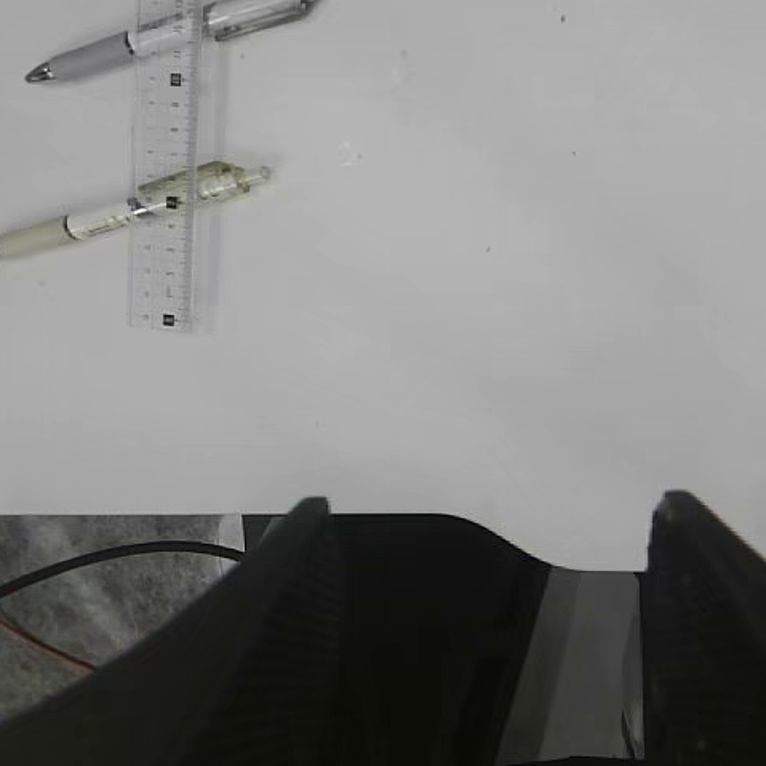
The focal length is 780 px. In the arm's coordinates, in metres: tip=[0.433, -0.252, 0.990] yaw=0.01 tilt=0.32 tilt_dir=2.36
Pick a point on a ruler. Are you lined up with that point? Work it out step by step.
Ruler: pixel (167, 74)
Where the gripper would land: (592, 316)
Offset right in the image ≈ -0.178 m
Offset up in the image ≈ 0.097 m
Image right, in the arm's axes = (cos(yaw), sin(yaw)) = (cos(0.01), sin(0.01)) = (1.000, 0.010)
Image up, in the arm's axes = (-sin(yaw), cos(yaw)) = (-0.010, 1.000)
Move = offset right · image right + offset up · image up = -0.178 · (1.000, 0.010) + 0.097 · (-0.010, 1.000) = (-0.179, 0.095) m
New position = tip + move = (0.433, -0.252) + (-0.179, 0.095) = (0.254, -0.157) m
Length of the move = √((-0.179)² + 0.095²) = 0.203 m
Lined up (within 0.02 m)? 0.203 ≥ 0.02, so no
